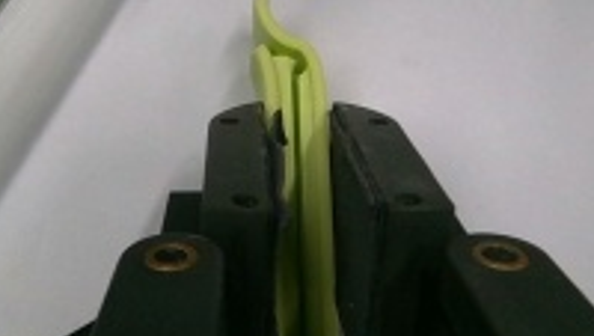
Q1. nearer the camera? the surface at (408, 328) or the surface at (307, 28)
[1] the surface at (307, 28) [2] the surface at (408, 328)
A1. 2

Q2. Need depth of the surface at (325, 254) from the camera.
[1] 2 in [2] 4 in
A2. 2

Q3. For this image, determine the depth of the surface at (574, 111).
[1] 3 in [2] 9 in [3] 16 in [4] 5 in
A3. 4

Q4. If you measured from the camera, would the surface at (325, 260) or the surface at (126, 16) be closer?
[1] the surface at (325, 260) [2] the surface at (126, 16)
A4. 1

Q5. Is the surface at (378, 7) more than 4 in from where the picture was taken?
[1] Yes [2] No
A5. 1

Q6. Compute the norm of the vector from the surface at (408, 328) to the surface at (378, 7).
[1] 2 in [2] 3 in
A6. 2

